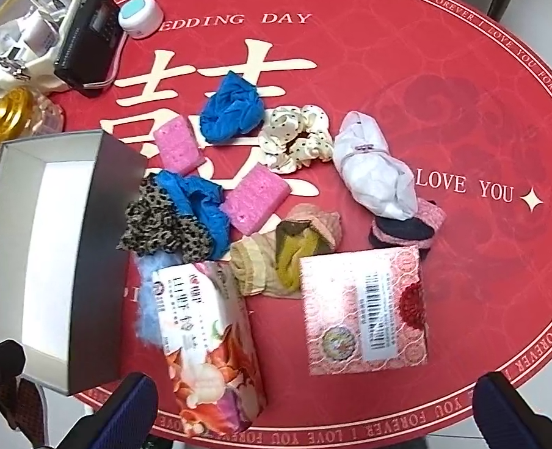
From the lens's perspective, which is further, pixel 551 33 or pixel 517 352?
pixel 551 33

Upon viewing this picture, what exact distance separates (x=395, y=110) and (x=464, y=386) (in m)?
0.315

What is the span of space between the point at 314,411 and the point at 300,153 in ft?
0.882

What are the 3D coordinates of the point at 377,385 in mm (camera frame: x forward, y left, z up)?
(351, -103, -165)

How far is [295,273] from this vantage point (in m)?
0.329

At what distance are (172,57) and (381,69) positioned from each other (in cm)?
28.4

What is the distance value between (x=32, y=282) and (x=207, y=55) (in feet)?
1.332

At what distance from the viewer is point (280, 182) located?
39.1 cm

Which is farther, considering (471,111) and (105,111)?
(105,111)

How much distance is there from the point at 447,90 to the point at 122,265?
0.435m

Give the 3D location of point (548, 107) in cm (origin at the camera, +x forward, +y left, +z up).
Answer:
(36.2, -33.0, 15.9)

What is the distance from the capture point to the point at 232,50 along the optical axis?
462 millimetres

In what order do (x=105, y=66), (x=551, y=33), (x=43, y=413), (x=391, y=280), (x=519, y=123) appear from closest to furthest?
1. (x=391, y=280)
2. (x=519, y=123)
3. (x=105, y=66)
4. (x=551, y=33)
5. (x=43, y=413)

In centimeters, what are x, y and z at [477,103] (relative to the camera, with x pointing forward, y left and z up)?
(38.2, -23.1, 15.0)

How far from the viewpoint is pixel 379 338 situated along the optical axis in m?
0.218

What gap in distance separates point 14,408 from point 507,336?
1.309m

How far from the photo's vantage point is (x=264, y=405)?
0.350 metres

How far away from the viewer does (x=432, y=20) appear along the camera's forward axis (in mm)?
414

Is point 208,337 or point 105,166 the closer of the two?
point 208,337

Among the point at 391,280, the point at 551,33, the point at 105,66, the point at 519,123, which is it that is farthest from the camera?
the point at 551,33

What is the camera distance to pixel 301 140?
37.5 cm

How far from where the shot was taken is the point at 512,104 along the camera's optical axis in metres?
0.373

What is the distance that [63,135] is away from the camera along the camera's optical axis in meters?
0.380
